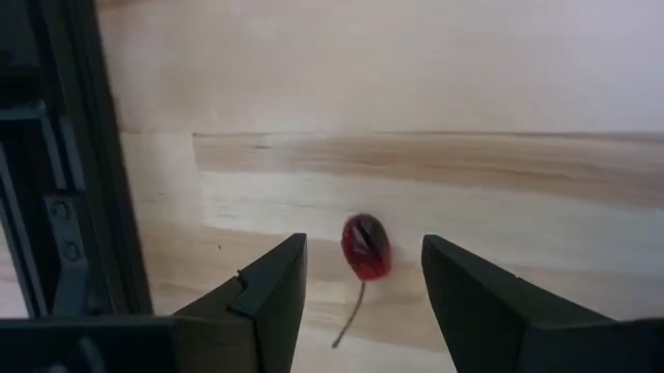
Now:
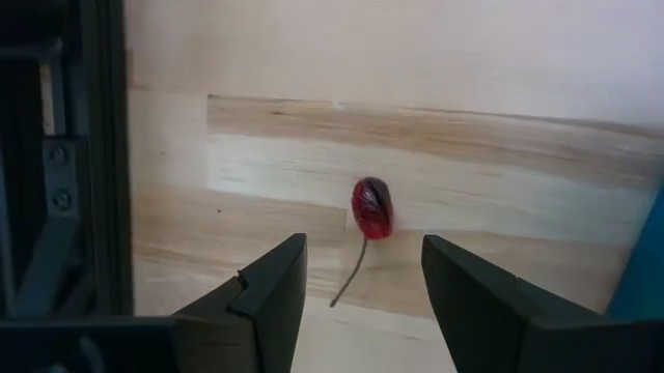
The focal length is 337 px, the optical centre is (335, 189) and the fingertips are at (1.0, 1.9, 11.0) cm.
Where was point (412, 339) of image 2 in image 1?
[421, 368]
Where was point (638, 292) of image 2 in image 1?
out of view
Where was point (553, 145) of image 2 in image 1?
[571, 164]
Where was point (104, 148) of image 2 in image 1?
[103, 197]
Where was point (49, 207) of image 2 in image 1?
[62, 260]
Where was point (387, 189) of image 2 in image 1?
[380, 224]
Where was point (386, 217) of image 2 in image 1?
[379, 257]
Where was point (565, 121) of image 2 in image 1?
[585, 136]
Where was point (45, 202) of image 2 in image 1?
[58, 256]
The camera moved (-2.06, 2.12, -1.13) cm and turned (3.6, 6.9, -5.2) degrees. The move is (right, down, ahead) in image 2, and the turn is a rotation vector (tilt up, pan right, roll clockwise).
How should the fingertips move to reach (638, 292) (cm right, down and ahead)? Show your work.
Same point in image 1: out of view, so can't triangulate
Depth ≈ 11.7 cm
Right of the camera ≈ 10.7 cm
Down from the camera ≈ 3.6 cm
Offset = (right, down, depth) - fingertips = (10.7, 3.6, 11.7) - (1.0, 1.9, 11.0) = (9.7, 1.7, 0.7) cm
Between the fingers? no
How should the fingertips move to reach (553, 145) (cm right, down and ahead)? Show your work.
Same point in image 1: (571, 164)
Lens distortion: small
Corrected for the turn = (571, 164) rotated by (-3.6, -6.9, 5.2) degrees = (515, 204)
Disparity in y = 204 - 145 = 59 px
Pixels from centre = 204 - 189 = 15 px
Depth = (focal length · move down - pixels from centre · move ahead) / disparity = (337 · 2.12 - 15 · (-1.13)) / 59 = (714.44 - (-16.95)) / 59 = 731.39 / 59 = 12.4 cm
Right of the camera = (x - centre x) · depth / focal length = (553 - 335) · 12.4 / 337 = 8.0 cm
Down from the camera = (y - centre y) · depth / focal length = (145 - 189) · 12.4 / 337 = -1.6 cm
Offset = (right, down, depth) - fingertips = (8.0, -1.6, 12.4) - (1.0, 1.9, 11.0) = (7.0, -3.5, 1.4) cm
Between the fingers? no
